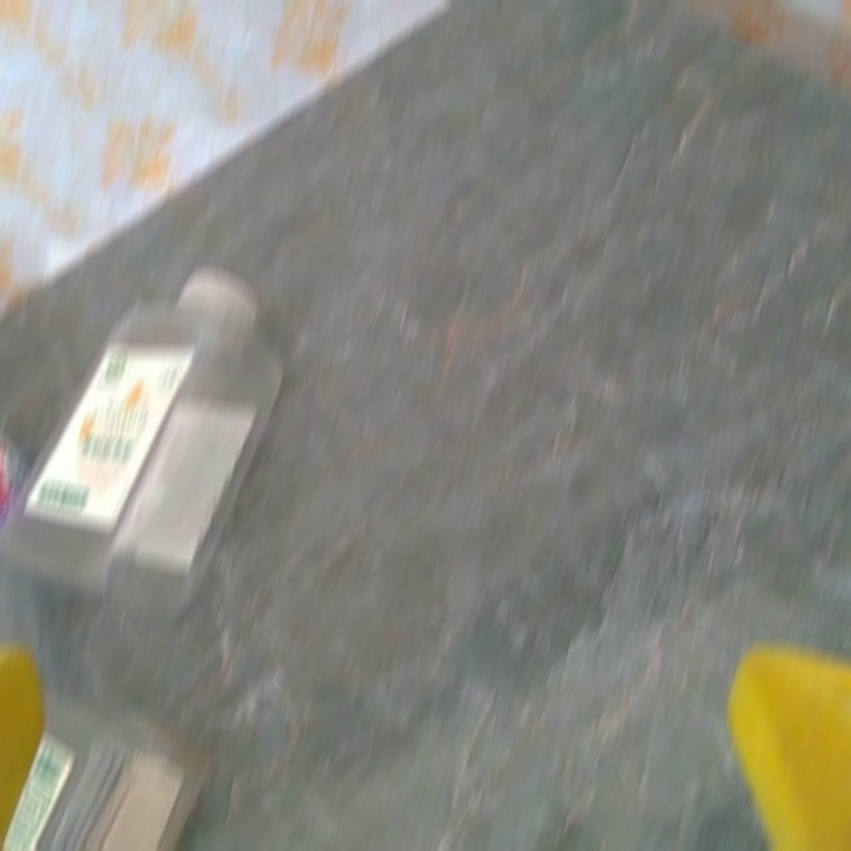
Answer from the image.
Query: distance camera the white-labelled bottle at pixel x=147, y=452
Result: Approximately 0.297 meters.
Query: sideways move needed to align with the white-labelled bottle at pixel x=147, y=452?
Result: 0.101 meters left.
